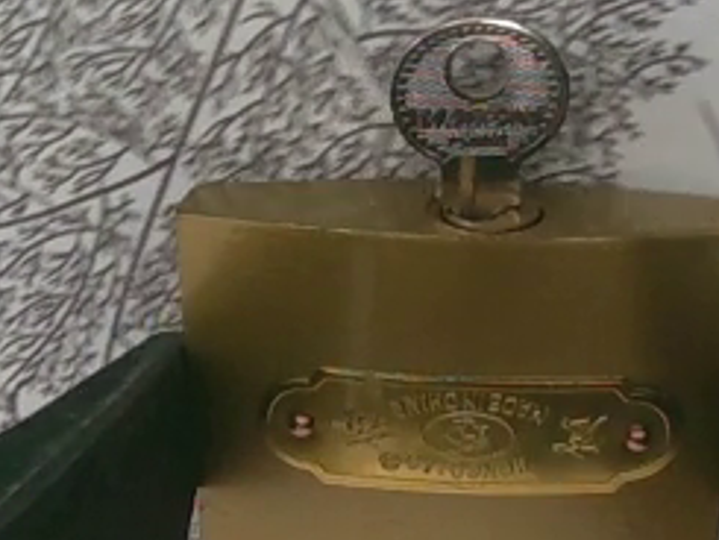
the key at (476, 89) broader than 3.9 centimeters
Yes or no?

no

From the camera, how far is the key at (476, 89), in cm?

13.1 centimeters

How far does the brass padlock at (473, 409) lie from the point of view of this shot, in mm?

133 millimeters

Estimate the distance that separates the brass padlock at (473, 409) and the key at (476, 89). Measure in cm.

3.7 centimeters

